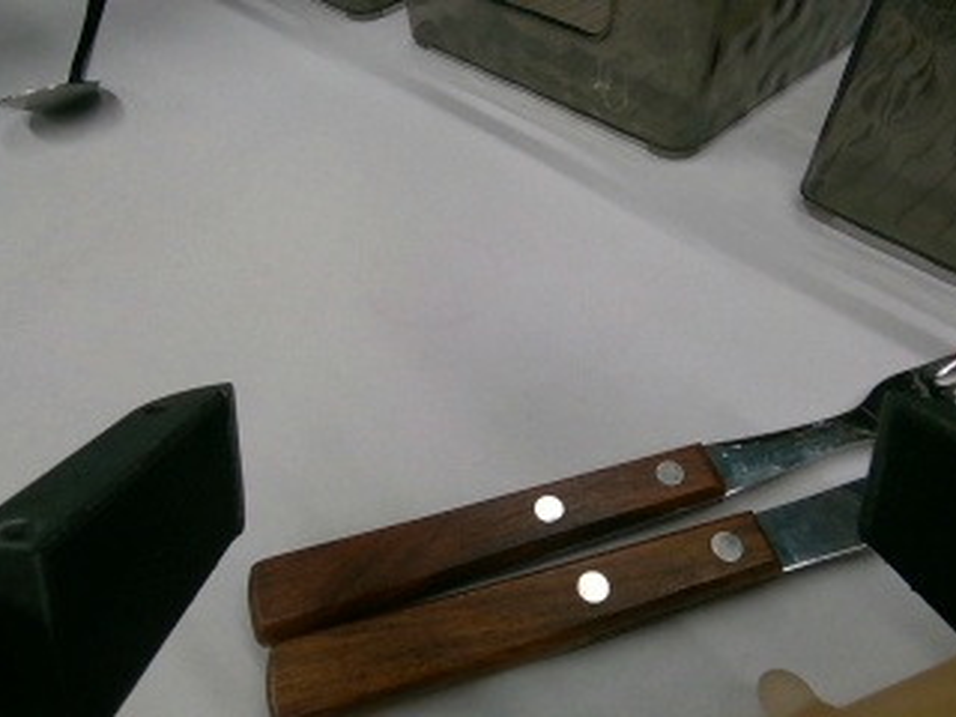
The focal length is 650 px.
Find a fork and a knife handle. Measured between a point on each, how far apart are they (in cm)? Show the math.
Fork: pixel (318, 587), depth ≈ 12.2 cm
Knife handle: pixel (533, 616), depth ≈ 11.7 cm
Difference in the image plane ≈ 4.0 cm
Depth difference = 12.2 - 11.7 = 0.5 cm
Straight-line distance = √(difference in the image plane² + depth difference²) = √(4.0² + 0.5²) = 4.0 cm
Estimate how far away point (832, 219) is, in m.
0.20
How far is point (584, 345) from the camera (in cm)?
17.0
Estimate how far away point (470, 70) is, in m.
0.27
